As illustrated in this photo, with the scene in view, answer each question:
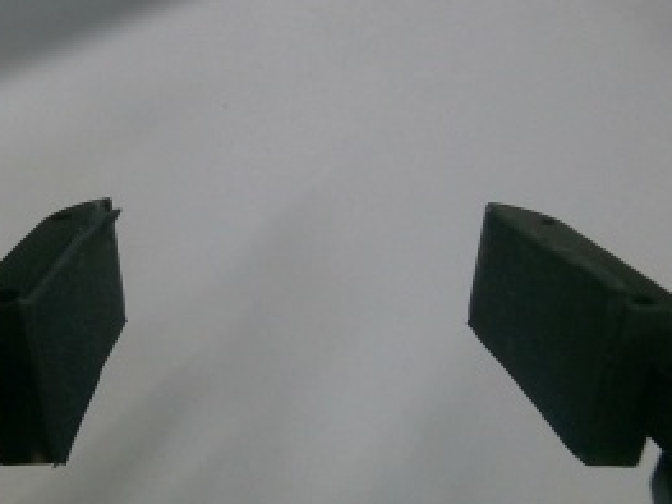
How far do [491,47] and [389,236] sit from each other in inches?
4.52

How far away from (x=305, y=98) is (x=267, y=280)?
0.08 m

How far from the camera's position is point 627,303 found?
0.254ft

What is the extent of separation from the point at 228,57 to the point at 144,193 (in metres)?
0.07

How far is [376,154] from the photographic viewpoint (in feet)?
0.67

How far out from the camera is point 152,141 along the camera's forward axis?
179 mm

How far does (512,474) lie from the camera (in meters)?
0.16

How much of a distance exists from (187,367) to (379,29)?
164 millimetres

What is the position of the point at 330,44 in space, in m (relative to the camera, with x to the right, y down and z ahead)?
(-0.003, -0.083, 0.224)

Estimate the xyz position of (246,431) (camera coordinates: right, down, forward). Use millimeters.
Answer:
(-24, 47, 143)

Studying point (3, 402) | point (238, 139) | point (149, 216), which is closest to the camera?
point (3, 402)

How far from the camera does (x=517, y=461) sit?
16.2cm

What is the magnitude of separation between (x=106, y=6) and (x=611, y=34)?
227 mm

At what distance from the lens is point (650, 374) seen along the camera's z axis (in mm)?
80

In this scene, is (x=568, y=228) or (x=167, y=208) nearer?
(x=568, y=228)

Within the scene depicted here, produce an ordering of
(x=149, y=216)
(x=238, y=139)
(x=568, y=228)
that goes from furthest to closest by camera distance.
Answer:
1. (x=238, y=139)
2. (x=149, y=216)
3. (x=568, y=228)

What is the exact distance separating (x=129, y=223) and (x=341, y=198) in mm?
70

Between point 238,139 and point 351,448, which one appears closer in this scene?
point 351,448

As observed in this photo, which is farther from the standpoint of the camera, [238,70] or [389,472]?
[238,70]

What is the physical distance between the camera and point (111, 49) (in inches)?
7.58

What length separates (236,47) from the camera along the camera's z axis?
21.0 cm

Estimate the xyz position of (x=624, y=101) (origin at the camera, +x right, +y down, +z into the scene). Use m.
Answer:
(0.122, -0.065, 0.256)

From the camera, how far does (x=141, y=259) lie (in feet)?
0.52
